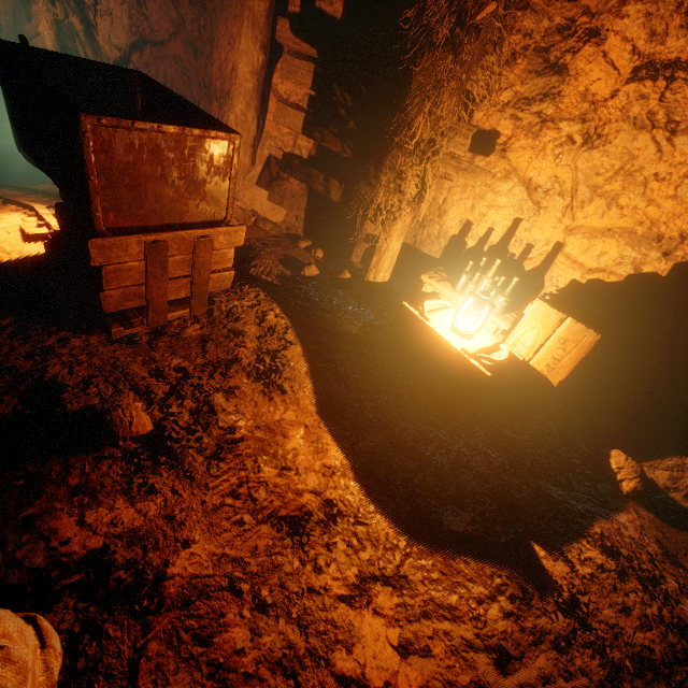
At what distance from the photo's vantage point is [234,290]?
353 cm

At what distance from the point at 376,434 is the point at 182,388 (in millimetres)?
1543

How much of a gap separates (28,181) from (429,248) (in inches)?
475

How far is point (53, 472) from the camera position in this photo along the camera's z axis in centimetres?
180

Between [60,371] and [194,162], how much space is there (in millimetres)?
1660

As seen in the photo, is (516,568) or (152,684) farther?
(516,568)

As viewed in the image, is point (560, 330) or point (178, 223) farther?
point (560, 330)

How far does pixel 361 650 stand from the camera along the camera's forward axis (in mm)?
1687

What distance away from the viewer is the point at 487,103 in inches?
129

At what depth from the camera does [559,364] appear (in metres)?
3.09

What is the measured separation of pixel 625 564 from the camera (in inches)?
91.0

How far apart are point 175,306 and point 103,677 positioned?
95.6 inches

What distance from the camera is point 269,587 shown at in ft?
6.00

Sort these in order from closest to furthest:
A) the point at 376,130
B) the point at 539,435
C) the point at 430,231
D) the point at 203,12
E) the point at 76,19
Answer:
the point at 539,435, the point at 376,130, the point at 430,231, the point at 203,12, the point at 76,19

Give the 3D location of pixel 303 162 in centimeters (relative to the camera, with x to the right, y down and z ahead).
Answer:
(-53, -239, 455)

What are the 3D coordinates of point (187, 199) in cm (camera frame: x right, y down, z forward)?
(-116, -107, 255)

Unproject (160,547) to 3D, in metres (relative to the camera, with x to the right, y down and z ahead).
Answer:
(-0.95, 1.05, 1.78)

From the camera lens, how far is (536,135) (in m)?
3.10

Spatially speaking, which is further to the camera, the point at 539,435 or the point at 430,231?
the point at 430,231

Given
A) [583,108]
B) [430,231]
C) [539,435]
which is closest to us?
[583,108]

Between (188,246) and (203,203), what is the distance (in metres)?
0.35

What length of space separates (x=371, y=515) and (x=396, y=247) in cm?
286

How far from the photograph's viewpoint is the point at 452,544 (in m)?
2.20
